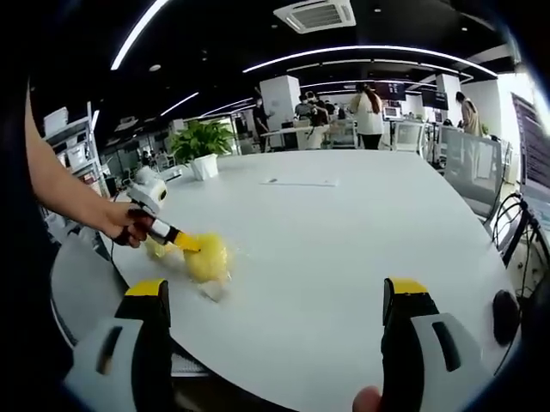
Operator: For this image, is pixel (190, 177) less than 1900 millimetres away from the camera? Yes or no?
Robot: yes
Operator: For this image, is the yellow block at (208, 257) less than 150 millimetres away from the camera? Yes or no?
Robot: no
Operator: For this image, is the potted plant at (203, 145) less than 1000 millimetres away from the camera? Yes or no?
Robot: yes
